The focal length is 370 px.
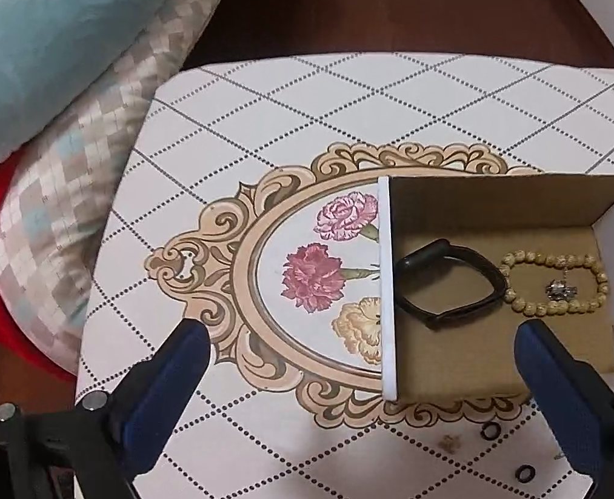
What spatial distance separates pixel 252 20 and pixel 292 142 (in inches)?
41.92

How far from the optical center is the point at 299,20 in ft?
3.480

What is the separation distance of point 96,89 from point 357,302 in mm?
380

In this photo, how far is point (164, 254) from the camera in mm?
286

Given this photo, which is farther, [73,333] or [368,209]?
[73,333]

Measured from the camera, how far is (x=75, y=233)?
326 millimetres

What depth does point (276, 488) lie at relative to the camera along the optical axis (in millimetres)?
210

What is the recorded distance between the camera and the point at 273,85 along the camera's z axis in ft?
1.106

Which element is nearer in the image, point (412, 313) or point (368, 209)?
point (412, 313)

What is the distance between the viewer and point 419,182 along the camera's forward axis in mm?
200

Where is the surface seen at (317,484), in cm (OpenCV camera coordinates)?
(0.2, 15.3, 20.7)

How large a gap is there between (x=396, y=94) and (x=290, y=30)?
933 millimetres

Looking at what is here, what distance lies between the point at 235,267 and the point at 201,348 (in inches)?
6.42

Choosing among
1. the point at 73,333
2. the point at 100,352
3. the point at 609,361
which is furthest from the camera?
the point at 73,333

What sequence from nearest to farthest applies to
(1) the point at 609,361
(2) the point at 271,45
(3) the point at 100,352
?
(1) the point at 609,361 → (3) the point at 100,352 → (2) the point at 271,45

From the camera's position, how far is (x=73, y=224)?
325 millimetres

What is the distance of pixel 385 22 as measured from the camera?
1001 millimetres

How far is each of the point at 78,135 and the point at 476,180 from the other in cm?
38.5

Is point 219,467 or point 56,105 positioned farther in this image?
point 56,105

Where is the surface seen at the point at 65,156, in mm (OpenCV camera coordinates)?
(-259, -89, 325)

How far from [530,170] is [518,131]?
0.041m

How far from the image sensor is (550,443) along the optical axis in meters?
0.186

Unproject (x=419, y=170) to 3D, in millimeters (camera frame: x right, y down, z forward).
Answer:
(87, -62, 277)
